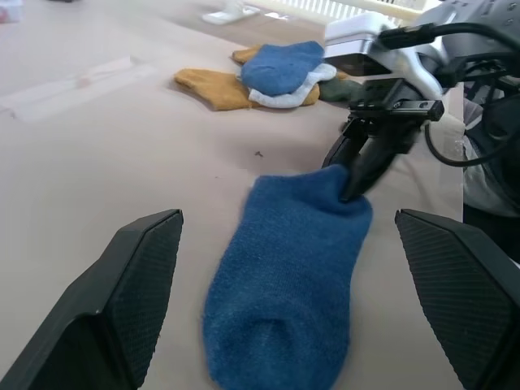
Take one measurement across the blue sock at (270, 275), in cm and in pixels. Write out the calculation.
Real size ~ 7.5 cm
Edge pixels: (219, 266), (349, 290)
Size in pixels = sqrt((349 - 219)**2 + (290 - 266)**2) = 132 px
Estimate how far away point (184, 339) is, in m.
0.152
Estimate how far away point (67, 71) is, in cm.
34.5
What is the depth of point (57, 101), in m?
0.296
